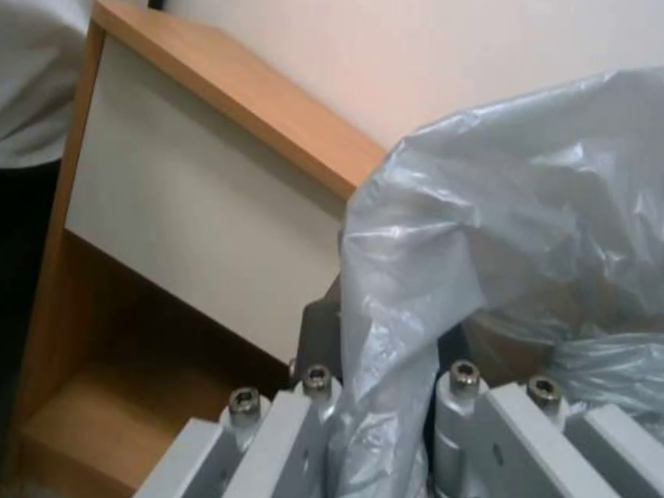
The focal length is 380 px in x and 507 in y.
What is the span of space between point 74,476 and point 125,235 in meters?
0.25

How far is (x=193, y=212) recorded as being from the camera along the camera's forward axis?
367mm

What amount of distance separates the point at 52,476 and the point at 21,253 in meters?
0.21

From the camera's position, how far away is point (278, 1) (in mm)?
618

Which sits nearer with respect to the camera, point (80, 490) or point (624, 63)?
point (80, 490)

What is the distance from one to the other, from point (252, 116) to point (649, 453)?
307 millimetres

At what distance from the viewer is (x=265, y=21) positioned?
62.6 cm

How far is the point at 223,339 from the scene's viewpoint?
719 mm

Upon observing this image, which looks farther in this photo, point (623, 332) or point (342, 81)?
point (342, 81)

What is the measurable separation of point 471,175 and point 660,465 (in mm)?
75

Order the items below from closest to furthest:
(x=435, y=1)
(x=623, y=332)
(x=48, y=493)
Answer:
1. (x=623, y=332)
2. (x=48, y=493)
3. (x=435, y=1)

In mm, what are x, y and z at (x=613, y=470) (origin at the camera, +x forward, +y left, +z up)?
(73, -56, -33)

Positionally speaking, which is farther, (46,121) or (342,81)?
(342,81)

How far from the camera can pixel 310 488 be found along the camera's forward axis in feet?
0.30

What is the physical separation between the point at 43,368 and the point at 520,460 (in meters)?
0.52

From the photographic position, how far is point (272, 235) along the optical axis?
370 millimetres

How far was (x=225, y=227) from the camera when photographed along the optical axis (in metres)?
0.37

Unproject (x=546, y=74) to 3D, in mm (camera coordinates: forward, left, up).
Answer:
(633, -360, 219)

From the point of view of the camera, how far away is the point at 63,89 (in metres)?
0.42

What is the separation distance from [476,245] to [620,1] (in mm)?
694

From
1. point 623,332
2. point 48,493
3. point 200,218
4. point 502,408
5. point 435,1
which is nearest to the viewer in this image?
point 502,408

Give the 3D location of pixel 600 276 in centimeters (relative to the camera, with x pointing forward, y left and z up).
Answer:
(13.4, -9.6, -0.7)

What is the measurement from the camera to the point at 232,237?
0.37 m
